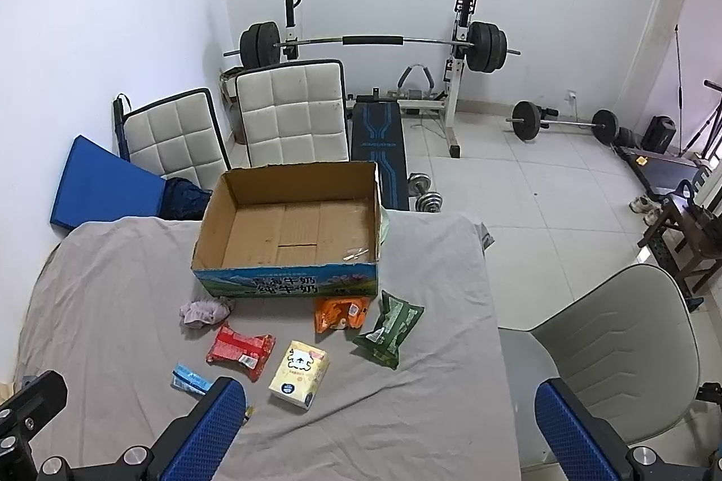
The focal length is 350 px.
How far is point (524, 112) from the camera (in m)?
1.81
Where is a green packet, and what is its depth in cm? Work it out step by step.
Position in the image: (397, 319)
Opposite edges: (372, 359), (400, 299)
Apparent span = sqrt((400 - 372)^2 + (359 - 299)^2) = 66 px
Real span: about 11.6 cm
Distance from the camera = focal length * real span / apparent span = 350 * 11.6 / 66 = 61.5 cm
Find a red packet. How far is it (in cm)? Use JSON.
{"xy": [249, 351], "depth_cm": 52.7}
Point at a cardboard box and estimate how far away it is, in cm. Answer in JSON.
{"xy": [280, 230], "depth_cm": 66.8}
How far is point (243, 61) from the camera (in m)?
1.32
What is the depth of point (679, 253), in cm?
152.1
